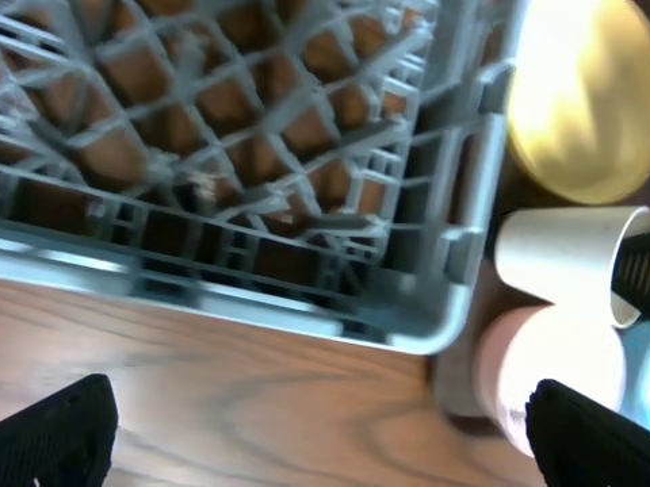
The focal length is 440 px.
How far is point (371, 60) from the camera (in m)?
0.280
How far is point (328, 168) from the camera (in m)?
0.302
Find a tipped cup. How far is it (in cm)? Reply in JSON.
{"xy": [558, 257], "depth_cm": 30.0}
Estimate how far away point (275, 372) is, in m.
0.304
